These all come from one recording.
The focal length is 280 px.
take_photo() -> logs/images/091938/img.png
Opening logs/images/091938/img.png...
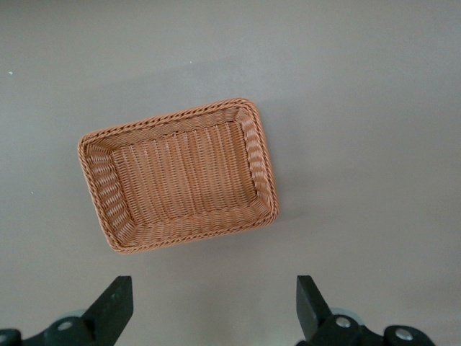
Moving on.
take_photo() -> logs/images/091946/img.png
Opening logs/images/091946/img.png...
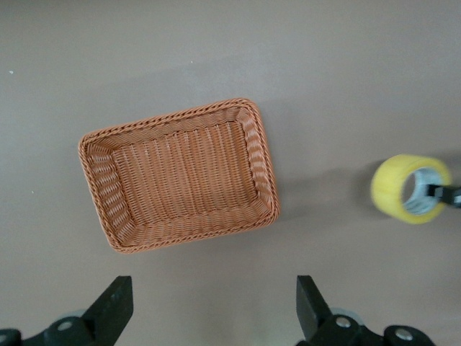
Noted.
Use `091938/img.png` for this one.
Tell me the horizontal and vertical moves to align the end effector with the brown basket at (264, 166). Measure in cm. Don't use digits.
seven centimetres right, then five centimetres up
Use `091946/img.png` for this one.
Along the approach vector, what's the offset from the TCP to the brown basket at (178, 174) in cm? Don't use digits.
forty-two centimetres
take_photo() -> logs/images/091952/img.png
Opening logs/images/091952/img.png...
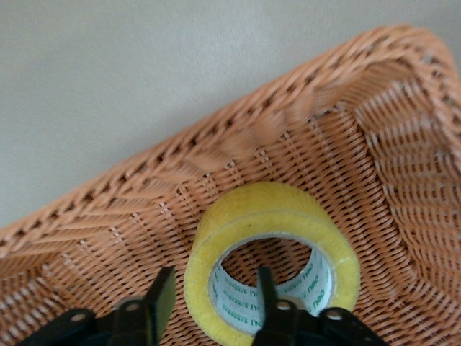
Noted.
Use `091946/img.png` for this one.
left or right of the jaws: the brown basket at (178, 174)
left
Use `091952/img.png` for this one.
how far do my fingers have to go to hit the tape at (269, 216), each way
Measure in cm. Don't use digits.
three centimetres right, then four centimetres up, then zero centimetres back
